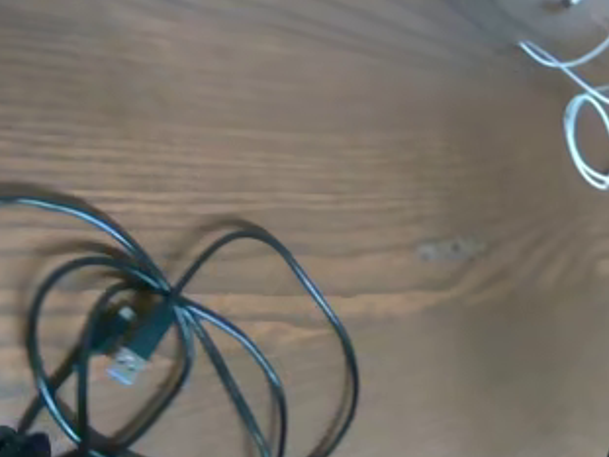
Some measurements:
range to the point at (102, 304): 31 centimetres
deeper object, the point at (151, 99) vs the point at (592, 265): the point at (592, 265)
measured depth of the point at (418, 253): 47 centimetres
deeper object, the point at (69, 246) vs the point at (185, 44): the point at (185, 44)
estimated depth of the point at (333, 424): 39 centimetres
